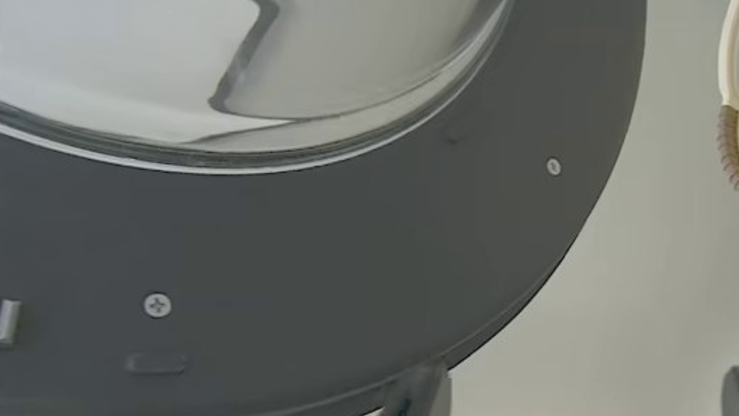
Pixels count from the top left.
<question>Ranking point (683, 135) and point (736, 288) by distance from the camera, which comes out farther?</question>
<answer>Point (683, 135).</answer>
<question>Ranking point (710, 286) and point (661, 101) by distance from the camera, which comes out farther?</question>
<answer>Point (661, 101).</answer>
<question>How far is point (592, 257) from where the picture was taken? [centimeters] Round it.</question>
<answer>63 cm.</answer>
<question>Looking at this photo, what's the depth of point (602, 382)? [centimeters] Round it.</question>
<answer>57 cm.</answer>
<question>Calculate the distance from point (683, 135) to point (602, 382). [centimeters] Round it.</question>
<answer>23 cm.</answer>
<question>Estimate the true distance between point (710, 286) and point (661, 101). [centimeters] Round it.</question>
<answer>19 cm.</answer>
